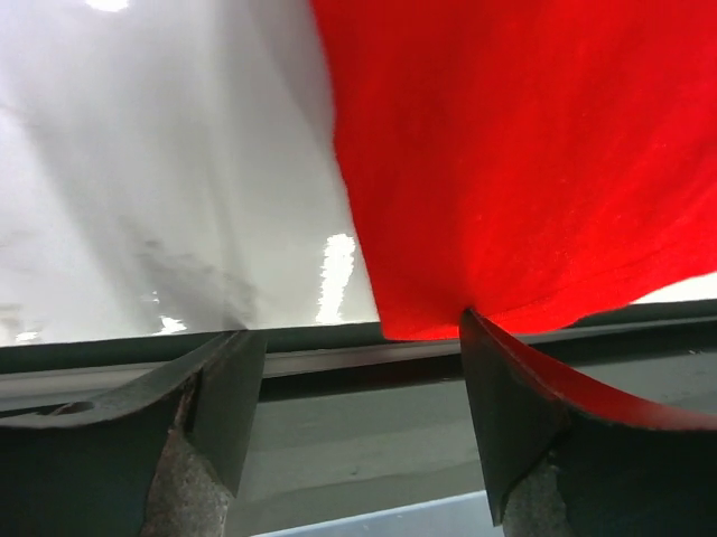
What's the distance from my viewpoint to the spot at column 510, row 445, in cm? approximately 9.9 centimetres
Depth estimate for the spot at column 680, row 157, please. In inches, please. approximately 4.5 inches
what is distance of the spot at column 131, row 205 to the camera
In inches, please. approximately 3.6 inches
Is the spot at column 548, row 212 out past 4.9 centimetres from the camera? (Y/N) Y
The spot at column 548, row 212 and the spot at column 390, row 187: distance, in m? approximately 0.047 metres
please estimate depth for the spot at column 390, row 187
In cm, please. approximately 10.3 centimetres
